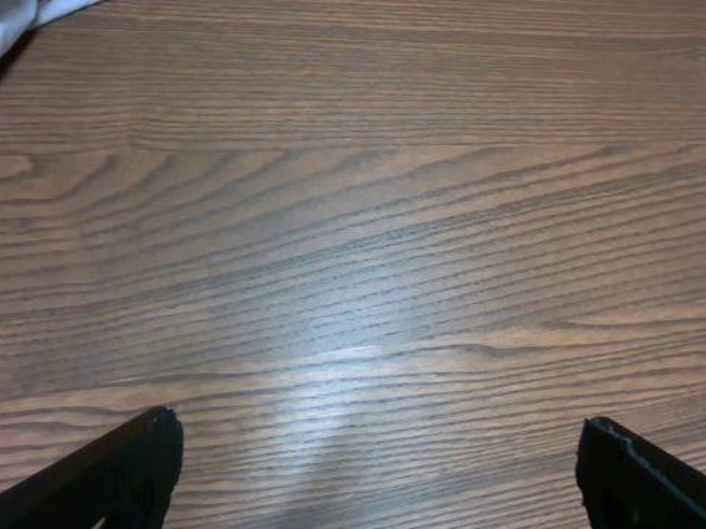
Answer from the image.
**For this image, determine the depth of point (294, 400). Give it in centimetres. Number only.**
24.4

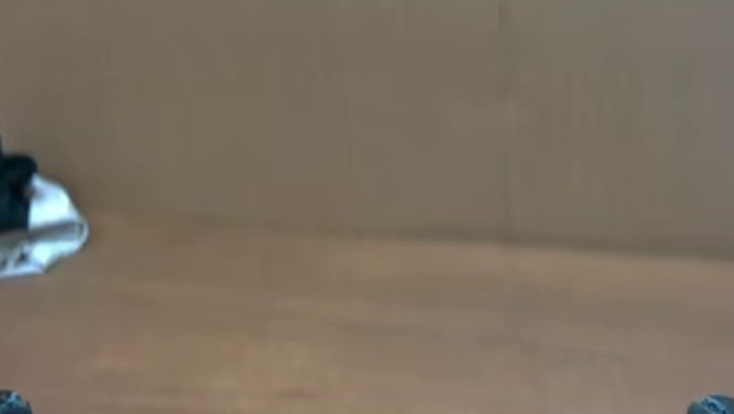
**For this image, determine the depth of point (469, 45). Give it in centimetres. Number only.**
58.7

